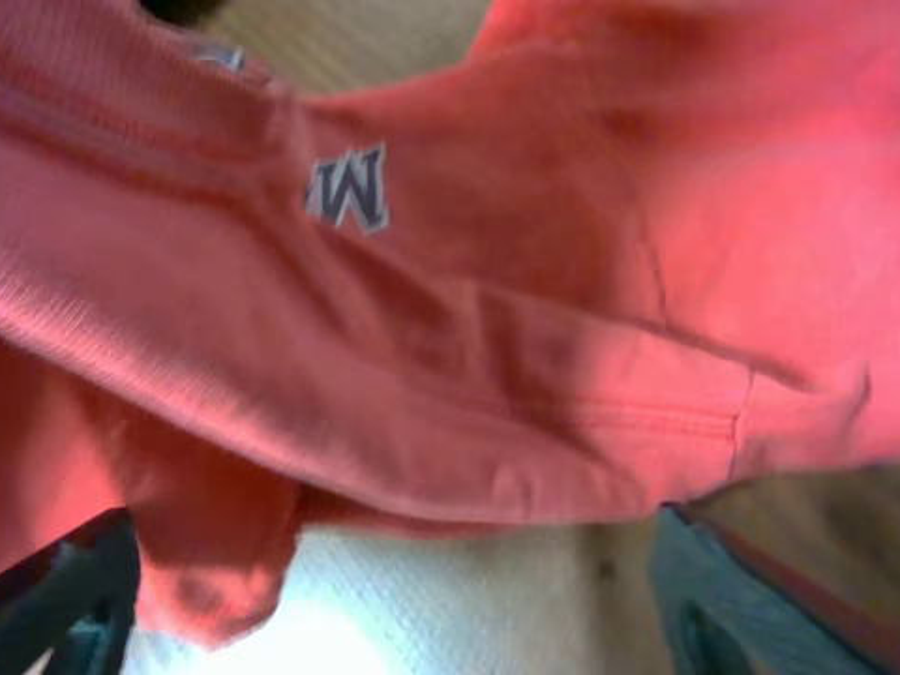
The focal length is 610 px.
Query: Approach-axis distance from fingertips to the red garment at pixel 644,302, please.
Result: 10.0 cm
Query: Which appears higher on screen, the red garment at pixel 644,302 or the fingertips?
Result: the red garment at pixel 644,302
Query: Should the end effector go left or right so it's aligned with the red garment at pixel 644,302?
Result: right
